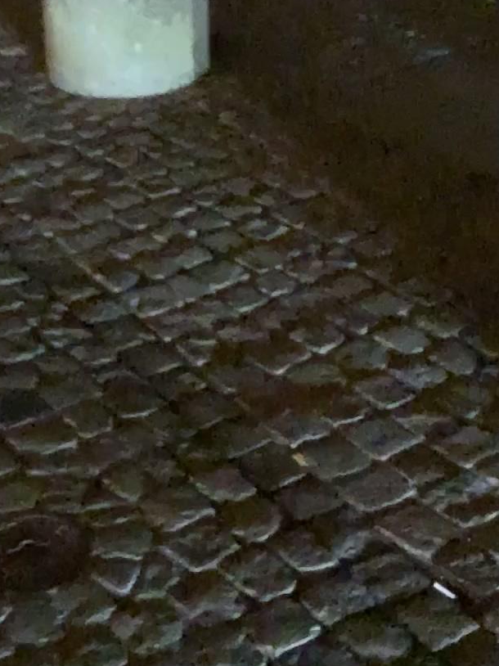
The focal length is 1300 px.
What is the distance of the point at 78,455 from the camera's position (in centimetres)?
221

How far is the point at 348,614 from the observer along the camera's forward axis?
1.92 metres

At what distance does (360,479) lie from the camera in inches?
86.0

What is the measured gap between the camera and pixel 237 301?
2.66 m

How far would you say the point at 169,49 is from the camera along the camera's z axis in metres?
3.64

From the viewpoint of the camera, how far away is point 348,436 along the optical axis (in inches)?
89.9

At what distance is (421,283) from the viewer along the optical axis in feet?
8.94

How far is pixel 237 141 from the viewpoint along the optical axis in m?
3.35

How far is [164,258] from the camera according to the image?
9.24 ft
